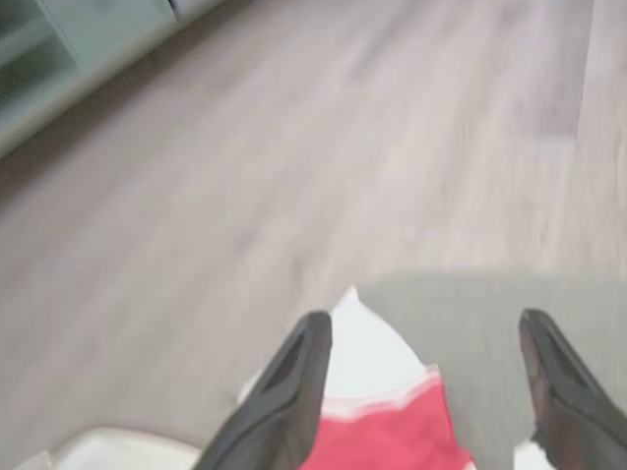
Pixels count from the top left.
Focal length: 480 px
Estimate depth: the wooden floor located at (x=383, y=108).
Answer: About 4.5 ft.
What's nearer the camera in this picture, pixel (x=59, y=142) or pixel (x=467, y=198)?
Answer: Pixel (x=467, y=198).
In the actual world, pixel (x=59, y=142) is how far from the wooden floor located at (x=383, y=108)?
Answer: About 3.8 ft.
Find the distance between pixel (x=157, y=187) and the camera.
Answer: About 4.7 ft.
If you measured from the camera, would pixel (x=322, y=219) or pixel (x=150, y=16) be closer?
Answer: Pixel (x=322, y=219).
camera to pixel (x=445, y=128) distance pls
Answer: About 4.0 ft.
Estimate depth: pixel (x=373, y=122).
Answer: About 4.4 ft.
